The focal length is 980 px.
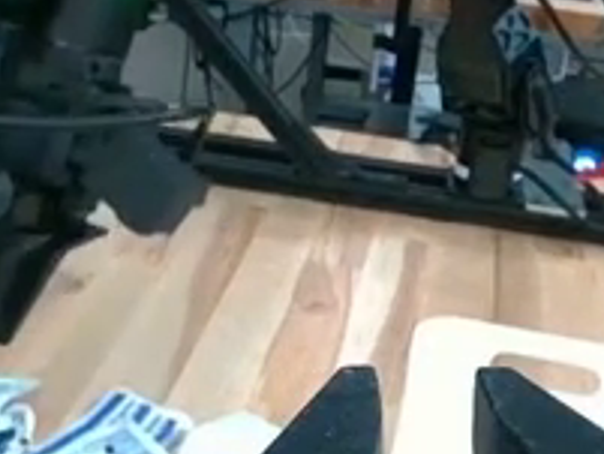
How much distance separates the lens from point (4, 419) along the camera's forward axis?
52.8cm

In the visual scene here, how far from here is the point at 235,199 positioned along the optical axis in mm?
826

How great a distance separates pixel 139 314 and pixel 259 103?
0.253 metres

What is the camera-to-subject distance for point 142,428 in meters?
0.522

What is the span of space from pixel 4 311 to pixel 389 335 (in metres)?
0.282

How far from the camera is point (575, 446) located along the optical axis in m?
0.084

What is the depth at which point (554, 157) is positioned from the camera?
84.2 centimetres

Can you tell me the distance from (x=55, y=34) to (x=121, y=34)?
0.032 meters

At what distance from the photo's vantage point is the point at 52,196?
437 millimetres

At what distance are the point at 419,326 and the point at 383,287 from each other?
0.065 meters

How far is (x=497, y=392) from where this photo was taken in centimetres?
9.9

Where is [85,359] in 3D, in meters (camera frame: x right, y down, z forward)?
(-0.129, 0.080, 0.593)

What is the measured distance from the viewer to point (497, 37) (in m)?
0.742

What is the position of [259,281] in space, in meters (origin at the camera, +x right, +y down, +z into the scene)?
(-0.029, 0.039, 0.703)

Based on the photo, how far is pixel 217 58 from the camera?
80.5 centimetres

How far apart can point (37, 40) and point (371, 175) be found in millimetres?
460

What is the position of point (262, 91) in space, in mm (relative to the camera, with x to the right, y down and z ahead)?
(-31, -113, 825)
